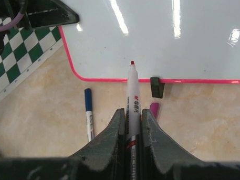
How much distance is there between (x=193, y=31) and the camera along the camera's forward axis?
0.875ft

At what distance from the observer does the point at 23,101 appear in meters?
0.502

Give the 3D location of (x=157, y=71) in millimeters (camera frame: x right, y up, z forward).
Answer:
(54, 27, 317)

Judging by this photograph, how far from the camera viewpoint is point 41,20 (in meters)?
0.349

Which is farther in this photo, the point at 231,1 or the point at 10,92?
the point at 10,92

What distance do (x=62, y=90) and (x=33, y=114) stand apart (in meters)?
0.082

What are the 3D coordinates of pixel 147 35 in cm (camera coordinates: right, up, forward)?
(3.7, 7.3, 29.7)

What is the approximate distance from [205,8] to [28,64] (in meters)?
0.408

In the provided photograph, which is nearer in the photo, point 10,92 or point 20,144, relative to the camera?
point 20,144

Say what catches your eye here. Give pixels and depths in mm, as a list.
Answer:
- red-tipped white marker (132, 95): 150 mm

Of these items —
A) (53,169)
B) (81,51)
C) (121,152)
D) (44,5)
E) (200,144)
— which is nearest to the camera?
(53,169)

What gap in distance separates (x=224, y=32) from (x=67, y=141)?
12.54 inches

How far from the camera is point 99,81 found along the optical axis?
37.6 centimetres

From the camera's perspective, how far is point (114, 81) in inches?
14.25

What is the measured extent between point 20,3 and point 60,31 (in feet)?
0.218

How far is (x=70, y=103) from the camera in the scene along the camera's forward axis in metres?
0.441

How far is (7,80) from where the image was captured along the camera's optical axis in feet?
1.784

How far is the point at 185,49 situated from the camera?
283 millimetres
